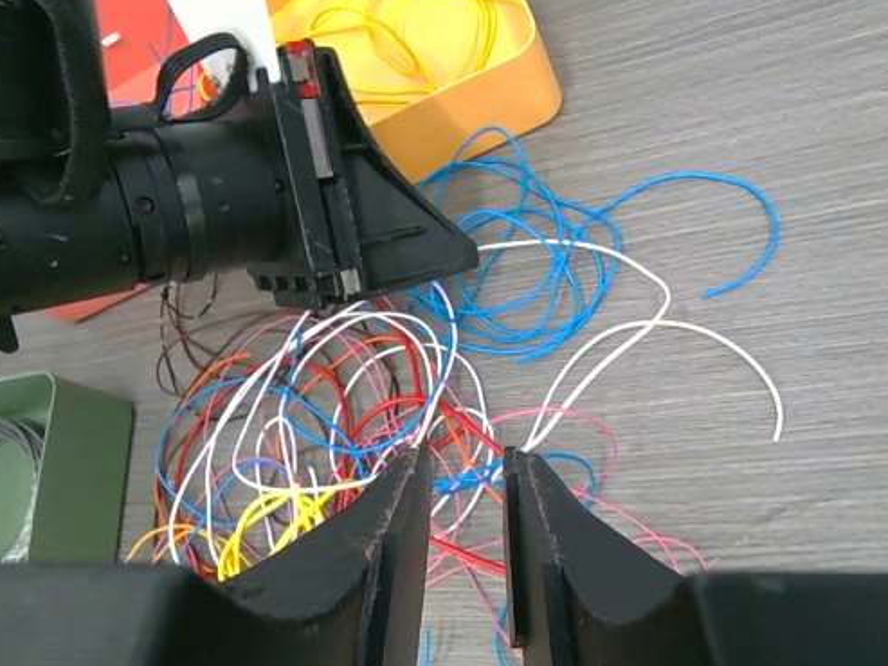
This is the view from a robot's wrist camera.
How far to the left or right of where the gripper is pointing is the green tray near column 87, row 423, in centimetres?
Roughly 22.6 centimetres left.
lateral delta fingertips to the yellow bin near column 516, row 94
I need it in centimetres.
From here, 2.0 centimetres right.
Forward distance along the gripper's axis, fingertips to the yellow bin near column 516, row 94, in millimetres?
The yellow bin near column 516, row 94 is 262 millimetres ahead.
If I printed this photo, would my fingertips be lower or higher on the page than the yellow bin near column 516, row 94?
The fingertips are lower in the photo.
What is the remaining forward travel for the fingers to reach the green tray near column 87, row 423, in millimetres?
Something like 161 millimetres.
